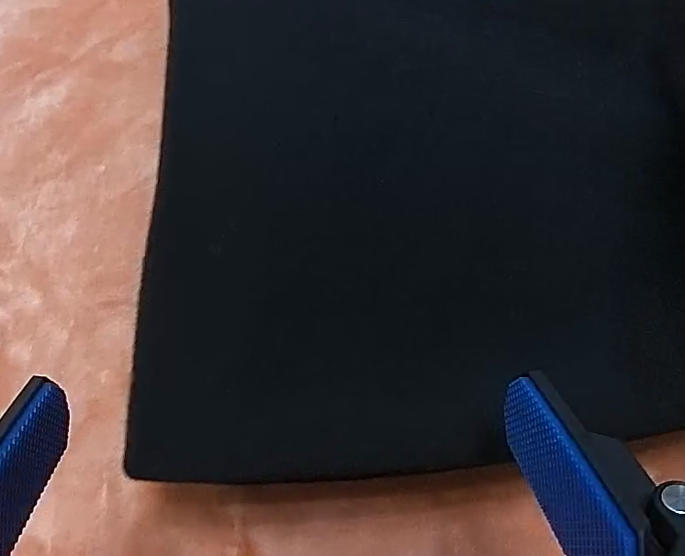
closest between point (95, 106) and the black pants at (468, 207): the black pants at (468, 207)
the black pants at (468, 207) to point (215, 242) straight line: 0.08 m
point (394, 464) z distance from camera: 0.16 m
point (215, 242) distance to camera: 0.18 m
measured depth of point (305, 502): 0.17 m
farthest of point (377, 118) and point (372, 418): point (377, 118)
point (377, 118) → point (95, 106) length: 0.14 m
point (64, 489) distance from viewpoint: 0.18 m
